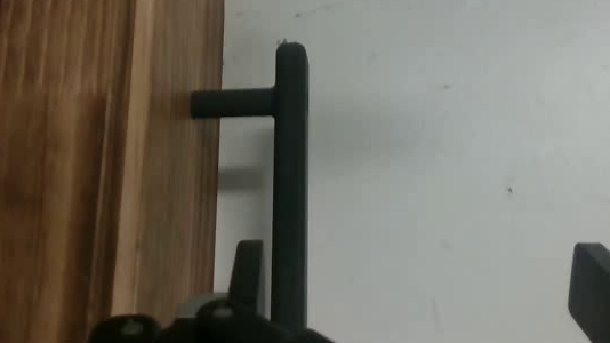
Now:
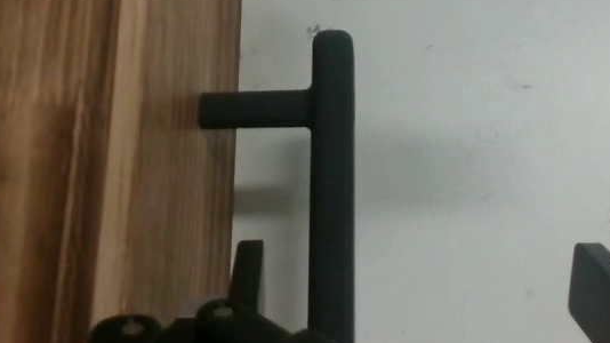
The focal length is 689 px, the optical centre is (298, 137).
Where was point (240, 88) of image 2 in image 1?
[222, 87]
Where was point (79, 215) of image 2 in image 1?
[109, 173]
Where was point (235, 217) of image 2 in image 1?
[219, 191]
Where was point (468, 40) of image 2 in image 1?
[402, 51]
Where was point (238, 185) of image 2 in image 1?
[220, 166]
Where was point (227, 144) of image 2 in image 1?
[212, 133]
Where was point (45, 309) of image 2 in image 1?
[87, 235]
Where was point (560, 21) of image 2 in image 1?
[472, 36]
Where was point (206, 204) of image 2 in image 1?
[196, 176]
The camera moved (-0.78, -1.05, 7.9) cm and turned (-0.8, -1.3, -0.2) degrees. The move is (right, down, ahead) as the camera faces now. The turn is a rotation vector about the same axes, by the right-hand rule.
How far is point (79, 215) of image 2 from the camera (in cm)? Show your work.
Same point in image 1: (109, 173)
Lens distortion: small
Without the rotation = (109, 173) rotated by (0.8, 1.3, 0.2) degrees = (126, 163)
Shift in y = 163 - 215 = -52 px
Pixels from centre = 163 - 137 = 26 px
Depth = (focal length * move down - pixels from centre * move ahead) / shift = (689 * (-1.05) - 26 * 7.9) / (-52) = (-723.45 - 205.4) / (-52) = -928.85 / (-52) = 17.9 cm
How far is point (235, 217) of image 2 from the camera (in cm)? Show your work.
Same point in image 1: (219, 191)
Lens distortion: small
Without the rotation = (219, 191) rotated by (0.8, 1.3, 0.2) degrees = (235, 181)
Shift in y = 181 - 217 = -36 px
Pixels from centre = 181 - 137 = 44 px
Depth = (focal length * move down - pixels from centre * move ahead) / shift = (689 * (-1.05) - 44 * 7.9) / (-36) = (-723.45 - 347.6) / (-36) = -1071.05 / (-36) = 29.8 cm
